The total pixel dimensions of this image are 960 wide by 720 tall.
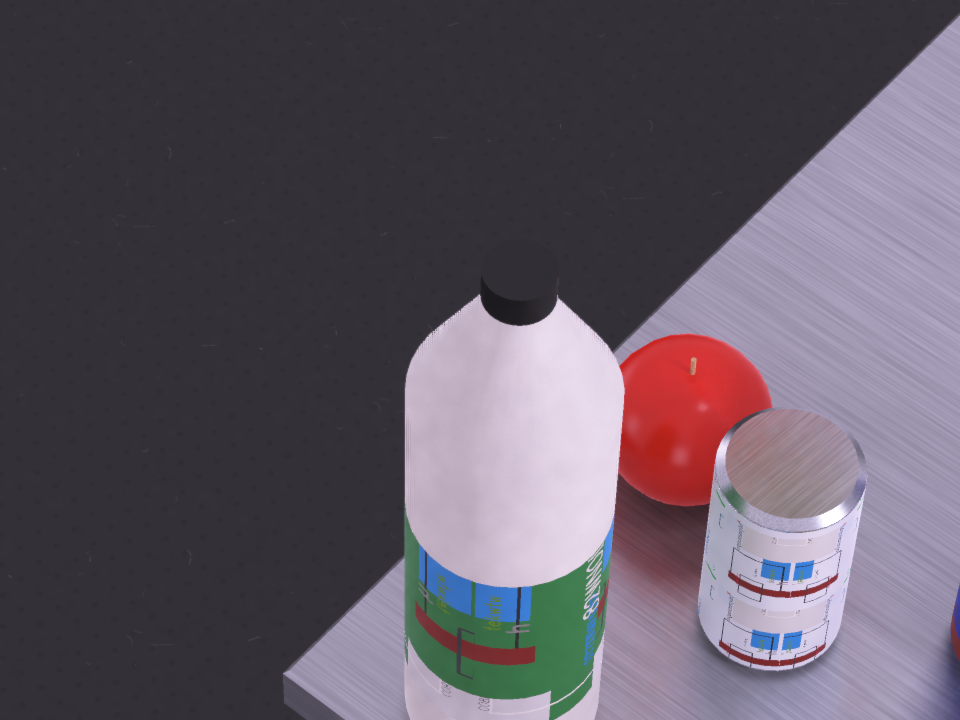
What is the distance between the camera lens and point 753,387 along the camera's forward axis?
5.424 feet

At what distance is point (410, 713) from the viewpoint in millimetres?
1615

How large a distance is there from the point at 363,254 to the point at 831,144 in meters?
1.110

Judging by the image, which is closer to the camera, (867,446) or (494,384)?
(494,384)

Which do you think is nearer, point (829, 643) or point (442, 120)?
point (829, 643)

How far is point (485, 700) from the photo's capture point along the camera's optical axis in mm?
1552

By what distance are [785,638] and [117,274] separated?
135.6cm

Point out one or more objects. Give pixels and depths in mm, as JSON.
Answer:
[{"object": "bottle", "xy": [509, 502], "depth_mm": 1429}]

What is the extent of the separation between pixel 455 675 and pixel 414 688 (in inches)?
1.96

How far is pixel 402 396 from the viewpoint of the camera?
9.242ft

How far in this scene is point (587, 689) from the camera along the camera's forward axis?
5.187 ft

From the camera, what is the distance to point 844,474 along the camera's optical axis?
1.555m

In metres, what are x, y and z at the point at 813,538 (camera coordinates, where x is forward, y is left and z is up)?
(1.548, -0.143, -0.077)

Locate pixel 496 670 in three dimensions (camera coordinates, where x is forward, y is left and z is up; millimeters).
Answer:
(1531, -7, -132)

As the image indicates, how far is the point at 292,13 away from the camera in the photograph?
10.015 ft

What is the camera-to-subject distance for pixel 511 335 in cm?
138.7

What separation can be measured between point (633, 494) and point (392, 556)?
41.18 inches

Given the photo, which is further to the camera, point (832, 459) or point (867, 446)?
point (867, 446)
